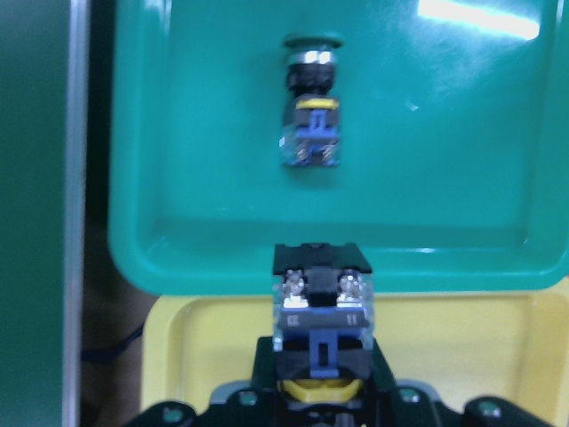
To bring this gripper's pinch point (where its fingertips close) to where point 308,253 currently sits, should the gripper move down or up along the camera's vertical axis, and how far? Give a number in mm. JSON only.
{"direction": "up", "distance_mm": 45}

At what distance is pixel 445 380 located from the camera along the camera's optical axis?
0.330 m

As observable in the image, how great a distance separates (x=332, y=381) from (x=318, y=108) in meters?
0.158

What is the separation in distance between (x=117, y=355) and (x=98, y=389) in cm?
2.6

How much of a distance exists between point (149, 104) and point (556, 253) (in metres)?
0.306

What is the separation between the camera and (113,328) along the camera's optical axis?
0.877 ft

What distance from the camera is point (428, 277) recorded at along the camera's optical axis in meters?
0.275

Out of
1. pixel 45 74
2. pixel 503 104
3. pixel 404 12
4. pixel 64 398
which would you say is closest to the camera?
pixel 45 74

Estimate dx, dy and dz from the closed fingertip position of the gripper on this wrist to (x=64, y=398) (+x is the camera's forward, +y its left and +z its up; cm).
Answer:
(3.8, 12.0, -3.1)

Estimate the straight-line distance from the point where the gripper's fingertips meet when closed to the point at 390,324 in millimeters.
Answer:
167

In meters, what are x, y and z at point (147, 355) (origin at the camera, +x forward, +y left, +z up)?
(0.247, 0.086, -0.087)

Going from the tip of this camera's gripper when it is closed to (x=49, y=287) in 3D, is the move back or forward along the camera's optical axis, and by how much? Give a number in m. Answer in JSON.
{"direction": "forward", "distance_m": 0.029}

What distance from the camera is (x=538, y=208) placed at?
32.1 centimetres

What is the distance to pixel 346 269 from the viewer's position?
0.425 ft

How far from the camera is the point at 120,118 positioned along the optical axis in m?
0.223

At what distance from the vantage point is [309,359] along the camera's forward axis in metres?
0.123

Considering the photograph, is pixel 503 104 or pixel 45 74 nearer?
pixel 45 74

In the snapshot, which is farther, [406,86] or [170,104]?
[406,86]

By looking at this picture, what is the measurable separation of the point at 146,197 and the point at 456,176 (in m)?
0.217

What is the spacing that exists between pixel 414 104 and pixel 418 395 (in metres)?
0.223

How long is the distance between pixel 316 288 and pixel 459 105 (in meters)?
0.228

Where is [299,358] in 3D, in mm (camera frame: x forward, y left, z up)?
(123, -3, -44)

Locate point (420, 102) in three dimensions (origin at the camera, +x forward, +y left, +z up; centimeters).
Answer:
(29.0, -9.2, 7.6)

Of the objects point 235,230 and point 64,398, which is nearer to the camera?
point 64,398

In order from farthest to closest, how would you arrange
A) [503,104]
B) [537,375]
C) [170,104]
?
[537,375] > [503,104] > [170,104]

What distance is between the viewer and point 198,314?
276 mm

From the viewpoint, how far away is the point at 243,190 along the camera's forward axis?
0.271 metres
